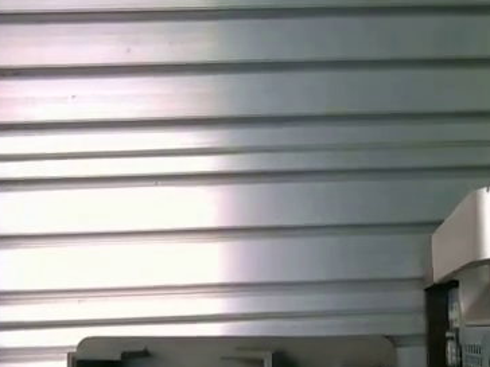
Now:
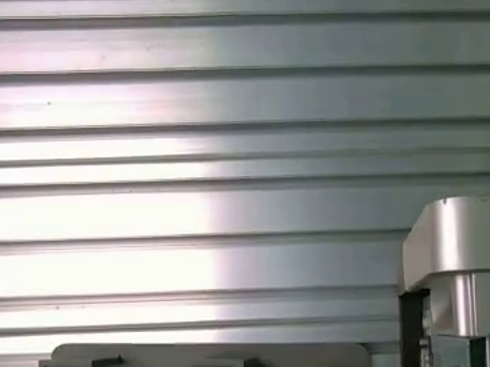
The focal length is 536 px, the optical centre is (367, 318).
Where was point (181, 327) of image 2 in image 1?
[205, 320]
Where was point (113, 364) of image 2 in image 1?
[139, 357]
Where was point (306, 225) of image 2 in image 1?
[330, 218]
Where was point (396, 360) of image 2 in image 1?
[421, 353]
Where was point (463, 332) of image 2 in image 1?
out of view
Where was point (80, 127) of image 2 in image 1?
[104, 120]
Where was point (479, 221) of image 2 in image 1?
out of view
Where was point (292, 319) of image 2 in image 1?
[317, 311]
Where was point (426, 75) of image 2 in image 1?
[449, 69]
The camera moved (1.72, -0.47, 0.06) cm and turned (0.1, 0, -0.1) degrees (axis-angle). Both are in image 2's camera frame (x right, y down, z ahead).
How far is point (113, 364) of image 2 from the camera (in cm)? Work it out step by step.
In image 1: (139, 357)
Lens distortion: small
With the camera's turn undone = (139, 357) rotated by (-0.1, 0, 0.1) degrees = (139, 358)
Parallax in x = 139 - 113 = 26 px
Pixels from centre = 139 - 367 = -228 px
Depth = (focal length × move right - pixels from centre × move ahead) / parallax = (536 × 1.72 - (-228) × 0.06) / 26 = (921.92 - (-13.68)) / 26 = 935.6 / 26 = 36.0 cm
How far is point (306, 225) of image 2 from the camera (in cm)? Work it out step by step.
In image 1: (330, 218)
Lens distortion: small
With the camera's turn undone = (330, 218) rotated by (-0.1, 0, 0.1) degrees = (330, 219)
Parallax in x = 330 - 306 = 24 px
Pixels from centre = 330 - 367 = -37 px
Depth = (focal length × move right - pixels from centre × move ahead) / parallax = (536 × 1.72 - (-37) × 0.06) / 24 = (921.92 - (-2.22)) / 24 = 924.14 / 24 = 38.5 cm
